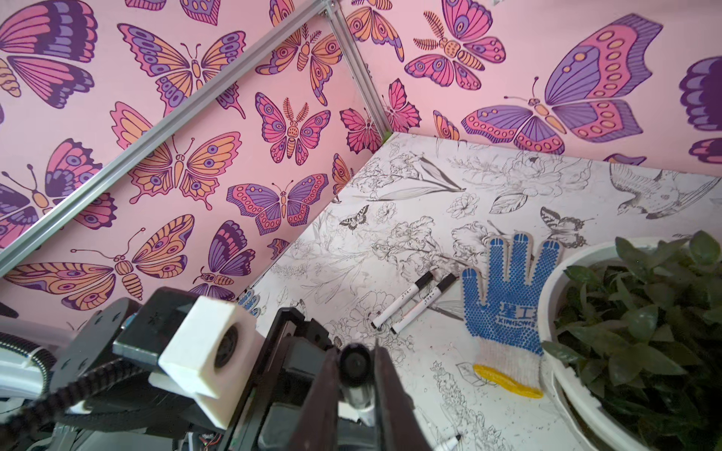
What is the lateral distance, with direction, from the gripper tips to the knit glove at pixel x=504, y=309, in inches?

8.7 inches right

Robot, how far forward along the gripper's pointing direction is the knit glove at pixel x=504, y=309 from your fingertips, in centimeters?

21.0 centimeters

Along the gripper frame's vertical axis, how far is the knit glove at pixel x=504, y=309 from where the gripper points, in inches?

7.4 inches down

